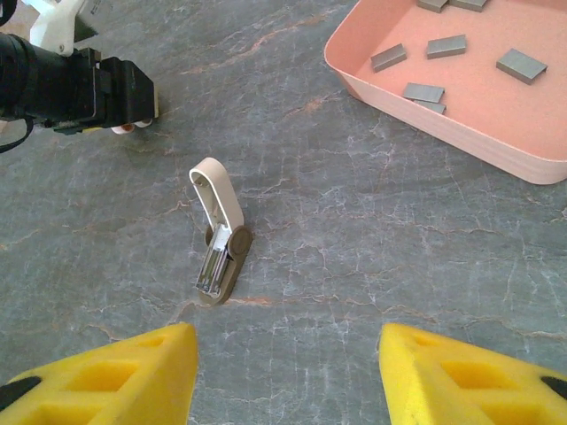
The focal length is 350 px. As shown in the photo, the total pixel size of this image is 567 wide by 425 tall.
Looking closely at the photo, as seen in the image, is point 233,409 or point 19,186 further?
point 19,186

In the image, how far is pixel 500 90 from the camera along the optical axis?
23.0cm

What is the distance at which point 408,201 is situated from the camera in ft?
0.77

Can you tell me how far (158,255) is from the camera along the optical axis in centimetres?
31.4

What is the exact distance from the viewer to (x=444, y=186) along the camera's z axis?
226 mm

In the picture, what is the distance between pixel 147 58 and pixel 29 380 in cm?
45.6

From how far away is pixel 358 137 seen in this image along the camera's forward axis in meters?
0.27

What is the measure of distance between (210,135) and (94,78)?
0.11 metres

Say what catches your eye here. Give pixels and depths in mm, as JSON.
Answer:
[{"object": "pink tray", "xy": [461, 133], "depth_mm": 200}, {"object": "staples", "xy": [423, 91], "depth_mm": 248}]

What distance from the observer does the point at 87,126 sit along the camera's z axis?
31.3 cm

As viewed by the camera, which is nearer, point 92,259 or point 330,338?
point 330,338

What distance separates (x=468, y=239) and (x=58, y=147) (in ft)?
1.62

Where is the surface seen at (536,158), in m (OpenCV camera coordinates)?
(0.122, -0.025, 0.168)

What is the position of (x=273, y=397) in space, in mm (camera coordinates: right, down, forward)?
(-9, 124, 227)

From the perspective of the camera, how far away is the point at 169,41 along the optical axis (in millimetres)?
430

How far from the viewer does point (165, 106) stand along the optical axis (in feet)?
1.27

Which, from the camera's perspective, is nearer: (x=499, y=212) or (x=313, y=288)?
(x=499, y=212)

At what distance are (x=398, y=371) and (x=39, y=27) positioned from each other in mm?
382
